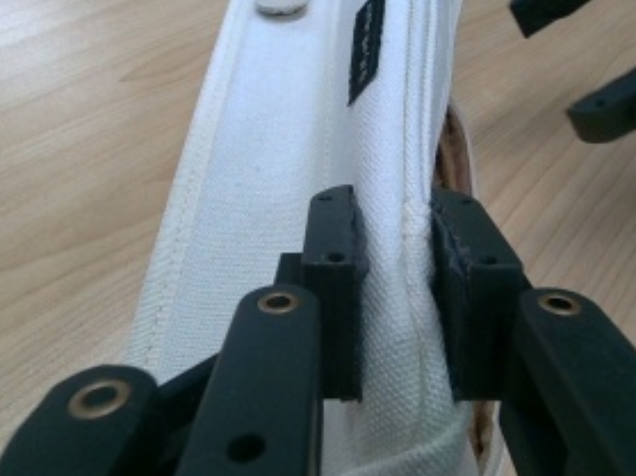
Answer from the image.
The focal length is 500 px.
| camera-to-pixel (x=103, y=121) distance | 215 millimetres |
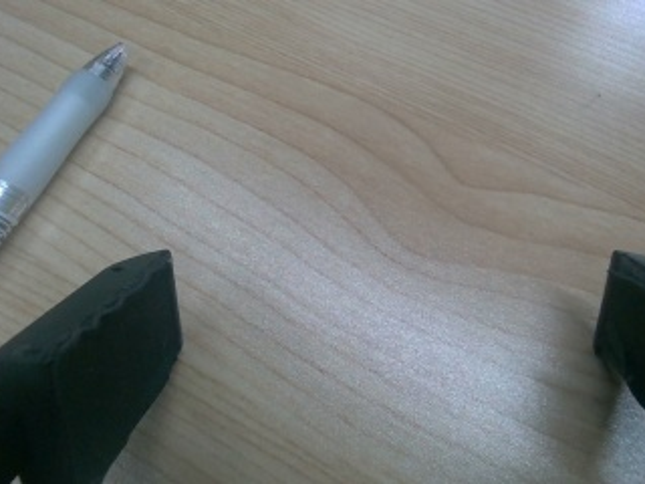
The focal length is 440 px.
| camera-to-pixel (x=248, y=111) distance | 130 millimetres |
